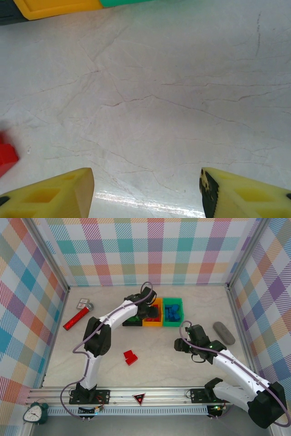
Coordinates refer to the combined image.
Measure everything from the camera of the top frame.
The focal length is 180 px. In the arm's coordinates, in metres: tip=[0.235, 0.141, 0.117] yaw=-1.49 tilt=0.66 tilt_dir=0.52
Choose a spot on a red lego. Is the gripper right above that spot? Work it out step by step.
Red lego: at (7, 157)
Going straight down, the gripper lands at: (176, 153)
Gap right in the picture ≈ -0.240 m
Gap up in the picture ≈ -0.011 m
Picture right, in the arm's axes = (cos(yaw), sin(yaw)) = (cos(-1.49), sin(-1.49)) = (0.081, -0.997)
Picture up, in the arm's axes = (-sin(yaw), cos(yaw)) = (0.997, 0.081)
Move = gap right × picture right + gap up × picture up = -0.240 × (0.081, -0.997) + (-0.011) × (0.997, 0.081) = (-0.030, 0.238) m
Target = tip + move = (0.235, 0.141) + (-0.030, 0.238) = (0.205, 0.379) m
Length of the move = √((-0.030)² + 0.238²) = 0.240 m
Lined up (within 0.02 m)? 0.240 ≥ 0.02, so no
